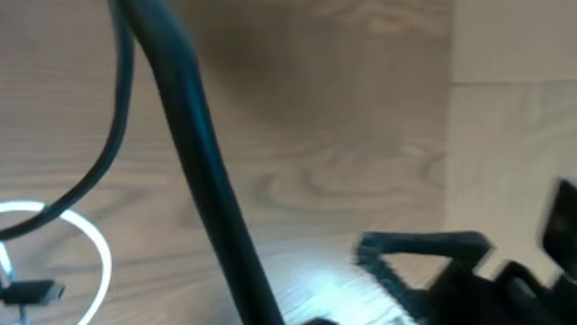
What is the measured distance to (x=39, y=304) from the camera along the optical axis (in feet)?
1.230

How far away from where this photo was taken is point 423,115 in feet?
2.671

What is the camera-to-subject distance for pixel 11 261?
359 millimetres

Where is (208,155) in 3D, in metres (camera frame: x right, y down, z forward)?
(-0.010, -0.001, 0.064)

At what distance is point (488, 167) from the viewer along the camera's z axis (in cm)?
84.9

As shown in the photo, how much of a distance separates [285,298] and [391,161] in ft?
0.914

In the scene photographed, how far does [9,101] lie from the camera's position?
35.4cm

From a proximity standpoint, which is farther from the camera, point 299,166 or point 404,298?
point 299,166

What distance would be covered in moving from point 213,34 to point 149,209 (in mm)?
173

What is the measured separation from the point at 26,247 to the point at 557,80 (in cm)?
75.3

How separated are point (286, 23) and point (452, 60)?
1.426 ft

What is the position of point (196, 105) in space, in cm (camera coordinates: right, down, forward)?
(-1.1, -0.7, 6.3)

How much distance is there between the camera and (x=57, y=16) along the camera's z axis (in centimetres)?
37.5

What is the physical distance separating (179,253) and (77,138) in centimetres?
14.2

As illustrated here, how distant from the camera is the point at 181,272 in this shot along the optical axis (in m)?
0.471

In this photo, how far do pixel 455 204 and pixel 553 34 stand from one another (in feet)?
1.063

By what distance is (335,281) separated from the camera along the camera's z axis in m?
0.663

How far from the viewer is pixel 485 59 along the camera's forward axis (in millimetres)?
838

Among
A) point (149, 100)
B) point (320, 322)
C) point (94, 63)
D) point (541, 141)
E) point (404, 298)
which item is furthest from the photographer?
point (541, 141)

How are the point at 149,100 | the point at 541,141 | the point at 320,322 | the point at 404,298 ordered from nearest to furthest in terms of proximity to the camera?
1. the point at 404,298
2. the point at 149,100
3. the point at 320,322
4. the point at 541,141

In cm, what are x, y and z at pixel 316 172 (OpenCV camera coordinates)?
(3.5, 1.3, 61.3)

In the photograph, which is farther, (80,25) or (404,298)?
(80,25)

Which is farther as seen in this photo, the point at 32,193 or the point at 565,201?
the point at 32,193
